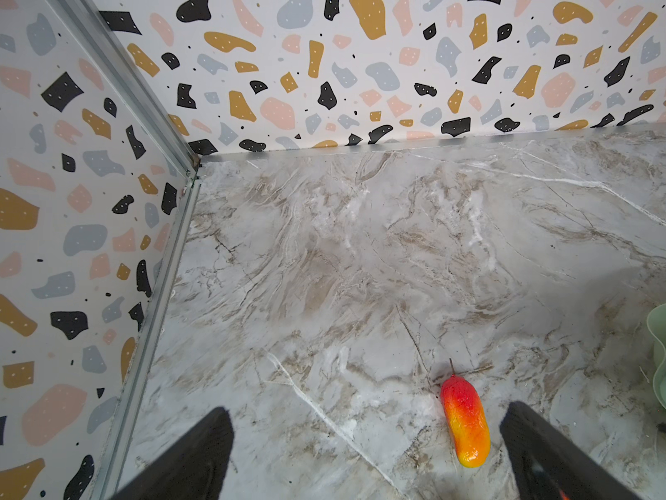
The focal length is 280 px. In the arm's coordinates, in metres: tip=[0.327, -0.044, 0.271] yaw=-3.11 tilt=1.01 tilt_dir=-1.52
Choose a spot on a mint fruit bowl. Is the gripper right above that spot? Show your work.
Mint fruit bowl: pixel (664, 329)
Spot straight below the gripper: (373, 435)
Gap right in the picture: about 0.330 m
Gap up in the picture: about 0.092 m
Picture right, in the arm's axes = (cos(yaw), sin(yaw)) = (cos(-3.11), sin(-3.11)) = (-1.000, -0.032)
Picture up, in the arm's axes = (-sin(yaw), cos(yaw)) = (0.032, -1.000)
Move = gap right * picture right + gap up * picture up = 0.330 * (-1.000, -0.032) + 0.092 * (0.032, -1.000) = (-0.327, -0.103) m
New position = tip + move = (0.327, -0.044) + (-0.327, -0.103) = (0.000, -0.147) m
Distance to move = sqrt((-0.327)^2 + (-0.103)^2) = 0.343 m
Lined up (within 0.02 m)? 0.343 >= 0.02, so no
